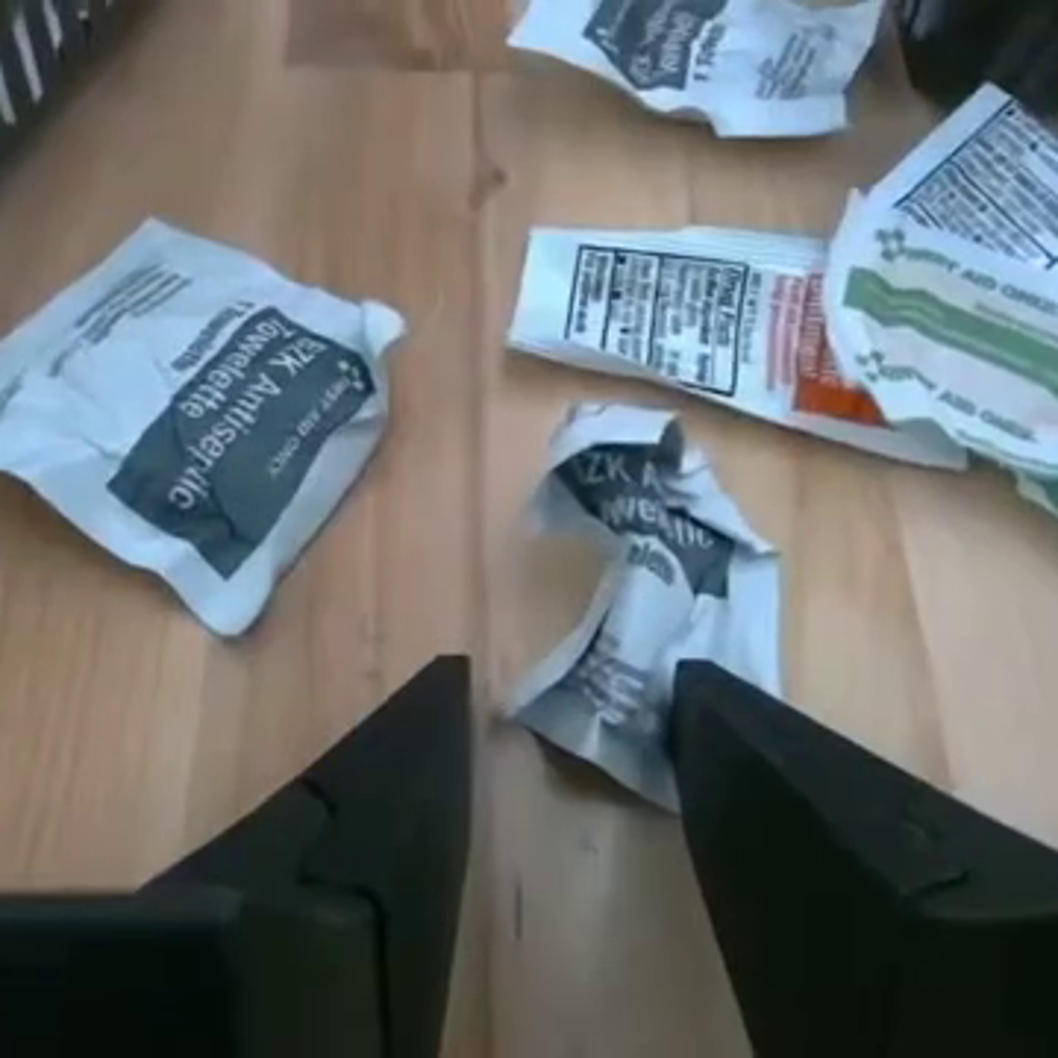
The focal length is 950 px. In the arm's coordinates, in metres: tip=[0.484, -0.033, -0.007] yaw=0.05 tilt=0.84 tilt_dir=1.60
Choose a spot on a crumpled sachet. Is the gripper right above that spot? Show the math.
Crumpled sachet: pixel (627, 598)
Spot straight below the gripper: (583, 695)
Offset right in the picture ≈ 0.005 m
Offset up in the picture ≈ 0.010 m
Picture right, in the arm's axes = (cos(yaw), sin(yaw)) = (cos(0.05), sin(0.05)) = (0.999, 0.050)
Picture up, in the arm's axes = (-sin(yaw), cos(yaw)) = (-0.050, 0.999)
Move = offset right × picture right + offset up × picture up = 0.005 × (0.999, 0.050) + 0.010 × (-0.050, 0.999) = (0.004, 0.010) m
New position = tip + move = (0.484, -0.033) + (0.004, 0.010) = (0.488, -0.023) m
Distance to move = √(0.004² + 0.010²) = 0.011 m
Lined up (within 0.02 m)? 0.011 < 0.02, so yes
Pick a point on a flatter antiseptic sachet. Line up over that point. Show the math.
Flatter antiseptic sachet: pixel (168, 409)
Spot straight below the gripper: (583, 695)
Offset right in the picture ≈ -0.051 m
Offset up in the picture ≈ 0.035 m
Picture right, in the arm's axes = (cos(yaw), sin(yaw)) = (cos(0.05), sin(0.05)) = (0.999, 0.050)
Picture up, in the arm's axes = (-sin(yaw), cos(yaw)) = (-0.050, 0.999)
Move = offset right × picture right + offset up × picture up = -0.051 × (0.999, 0.050) + 0.035 × (-0.050, 0.999) = (-0.053, 0.032) m
New position = tip + move = (0.484, -0.033) + (-0.053, 0.032) = (0.431, -0.001) m
Distance to move = √((-0.053)² + 0.032²) = 0.062 m
Already lined up (within 0.02 m)? 0.062 ≥ 0.02, so no
